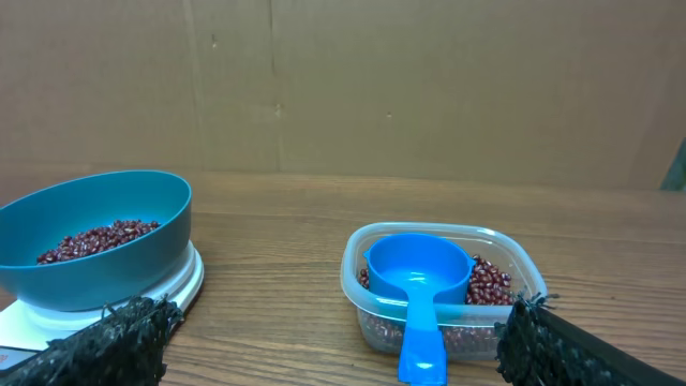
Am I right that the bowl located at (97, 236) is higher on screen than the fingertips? Yes.
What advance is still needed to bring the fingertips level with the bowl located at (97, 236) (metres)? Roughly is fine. I'd say 0.21 m.
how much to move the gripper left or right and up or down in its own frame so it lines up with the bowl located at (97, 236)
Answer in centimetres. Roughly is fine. Shift 24 cm left and 11 cm down.
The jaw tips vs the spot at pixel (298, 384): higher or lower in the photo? In the photo, the jaw tips appear higher than the spot at pixel (298, 384).
